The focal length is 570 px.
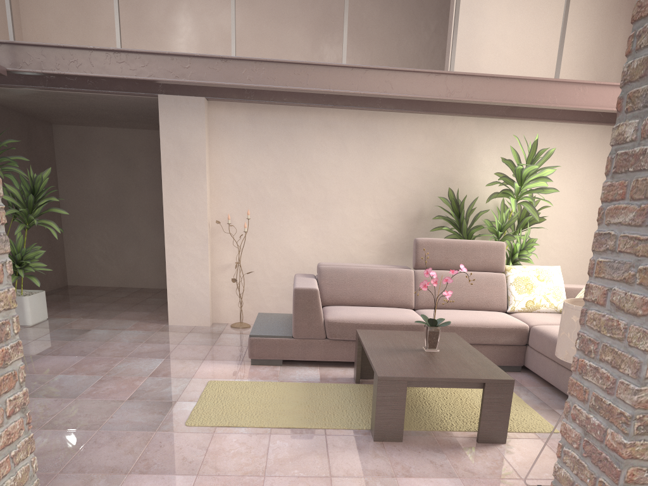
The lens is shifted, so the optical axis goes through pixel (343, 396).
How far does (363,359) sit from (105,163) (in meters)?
5.48

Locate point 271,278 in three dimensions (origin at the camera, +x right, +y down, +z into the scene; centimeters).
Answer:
(-72, -117, 570)

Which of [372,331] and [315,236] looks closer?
[372,331]

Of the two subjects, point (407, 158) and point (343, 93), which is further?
point (407, 158)

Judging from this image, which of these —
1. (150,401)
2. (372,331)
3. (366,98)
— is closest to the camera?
(150,401)

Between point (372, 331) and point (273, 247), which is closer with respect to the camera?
point (372, 331)

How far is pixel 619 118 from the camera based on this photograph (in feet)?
5.52

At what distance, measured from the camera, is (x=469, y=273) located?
4.84 m

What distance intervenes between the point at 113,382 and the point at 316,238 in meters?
2.68

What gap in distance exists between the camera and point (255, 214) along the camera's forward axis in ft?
18.1

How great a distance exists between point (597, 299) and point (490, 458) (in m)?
1.21

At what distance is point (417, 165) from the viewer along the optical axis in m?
5.47

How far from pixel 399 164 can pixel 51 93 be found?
3.22 meters

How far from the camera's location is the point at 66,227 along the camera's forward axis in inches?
302

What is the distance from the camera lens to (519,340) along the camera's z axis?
14.3 feet

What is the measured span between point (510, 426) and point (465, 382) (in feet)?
1.72

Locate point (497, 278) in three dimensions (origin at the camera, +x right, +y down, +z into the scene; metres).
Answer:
(1.30, -1.00, 4.84)

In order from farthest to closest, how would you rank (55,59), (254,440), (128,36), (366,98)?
(128,36) → (366,98) → (55,59) → (254,440)

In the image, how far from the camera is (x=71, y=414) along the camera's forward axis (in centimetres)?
313

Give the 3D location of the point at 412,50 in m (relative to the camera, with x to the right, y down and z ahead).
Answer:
(0.81, -4.09, 6.78)

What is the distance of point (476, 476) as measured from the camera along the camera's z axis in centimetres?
261

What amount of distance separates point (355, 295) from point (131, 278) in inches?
177

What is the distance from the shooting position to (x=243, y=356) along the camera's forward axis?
14.9ft
